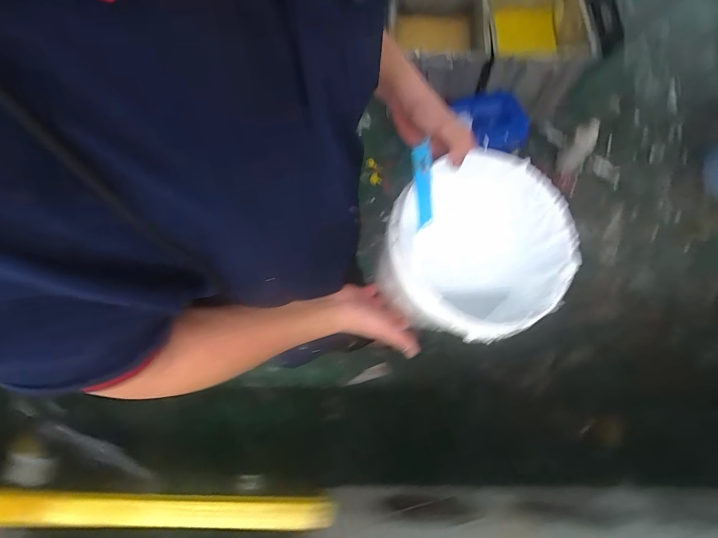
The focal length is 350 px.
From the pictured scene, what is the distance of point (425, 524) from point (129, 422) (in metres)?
1.28

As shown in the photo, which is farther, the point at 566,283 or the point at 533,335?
the point at 533,335

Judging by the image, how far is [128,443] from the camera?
1.20 m

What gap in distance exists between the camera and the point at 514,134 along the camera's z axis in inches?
49.03

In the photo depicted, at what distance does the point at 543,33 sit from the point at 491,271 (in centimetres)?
149.6

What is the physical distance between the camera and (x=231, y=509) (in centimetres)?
63.9

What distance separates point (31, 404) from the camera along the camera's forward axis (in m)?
1.19

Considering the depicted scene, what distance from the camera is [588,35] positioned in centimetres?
130.1

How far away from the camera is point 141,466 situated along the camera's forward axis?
1.17 metres

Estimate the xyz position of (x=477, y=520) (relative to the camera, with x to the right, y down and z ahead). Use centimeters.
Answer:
(11.4, 24.1, 33.4)

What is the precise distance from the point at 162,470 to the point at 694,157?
2410 mm

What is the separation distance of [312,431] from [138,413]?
0.62m

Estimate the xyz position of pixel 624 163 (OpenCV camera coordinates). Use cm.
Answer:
(125.6, -49.8, 164.6)

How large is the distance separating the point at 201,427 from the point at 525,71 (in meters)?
1.78

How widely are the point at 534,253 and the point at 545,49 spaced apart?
1.42 meters

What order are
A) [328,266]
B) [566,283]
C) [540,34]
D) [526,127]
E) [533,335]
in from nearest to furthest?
[566,283] < [328,266] < [533,335] < [526,127] < [540,34]

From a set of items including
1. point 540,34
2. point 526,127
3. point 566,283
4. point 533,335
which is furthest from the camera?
point 540,34

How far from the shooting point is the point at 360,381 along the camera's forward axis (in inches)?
51.12

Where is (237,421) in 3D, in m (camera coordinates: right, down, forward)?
(-0.438, 0.553, 1.259)

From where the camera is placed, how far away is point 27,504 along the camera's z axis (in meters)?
0.62

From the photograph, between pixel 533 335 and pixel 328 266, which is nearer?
pixel 328 266

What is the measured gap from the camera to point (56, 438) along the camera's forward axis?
113.9 centimetres

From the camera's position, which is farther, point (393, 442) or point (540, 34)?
point (540, 34)
